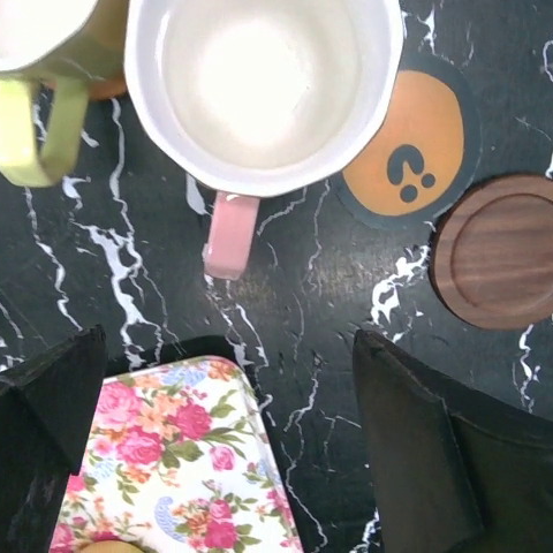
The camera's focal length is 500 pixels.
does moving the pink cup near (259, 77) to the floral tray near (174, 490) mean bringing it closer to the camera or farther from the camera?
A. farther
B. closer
A
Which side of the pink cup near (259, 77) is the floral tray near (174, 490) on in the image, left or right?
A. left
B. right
A
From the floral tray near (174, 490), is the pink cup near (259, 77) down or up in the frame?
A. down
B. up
B
